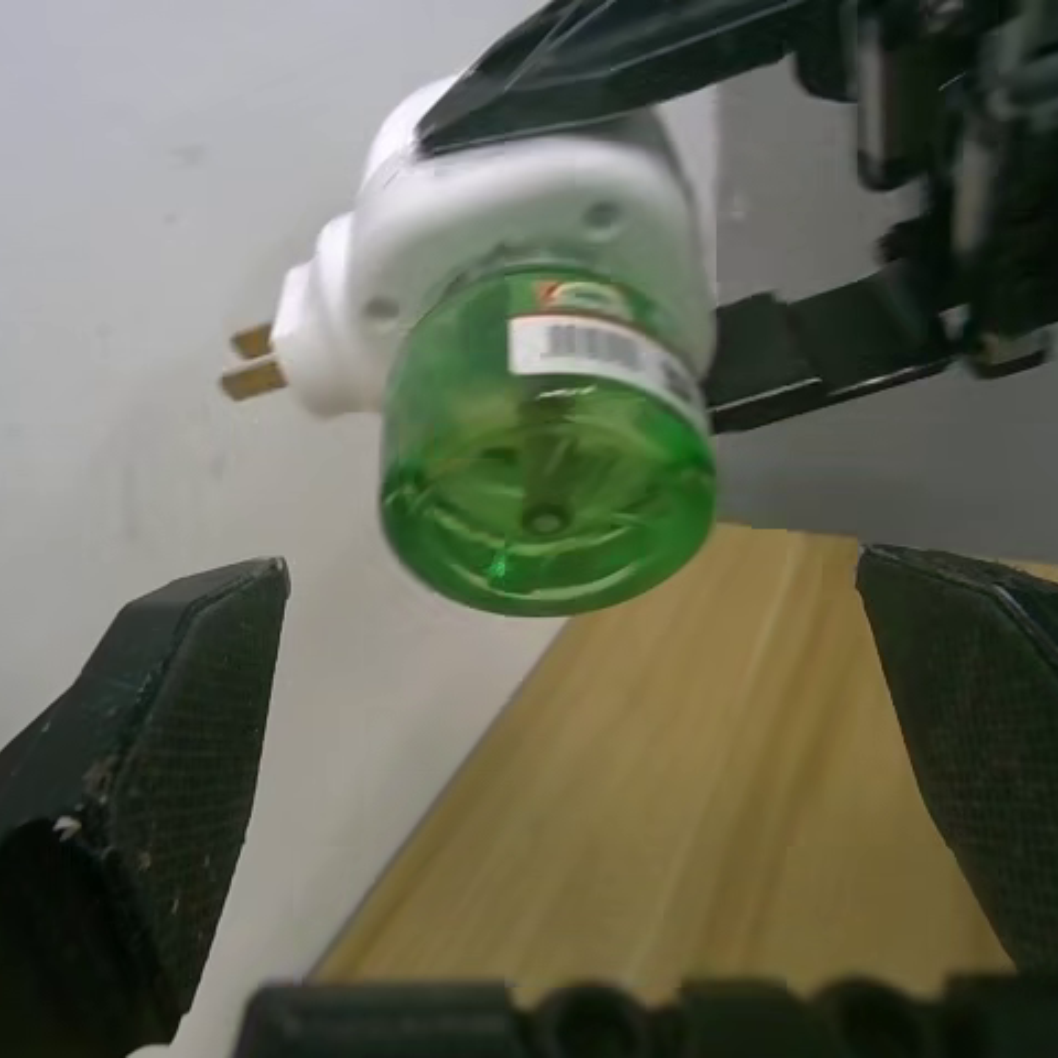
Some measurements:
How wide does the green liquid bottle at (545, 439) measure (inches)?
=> 1.6
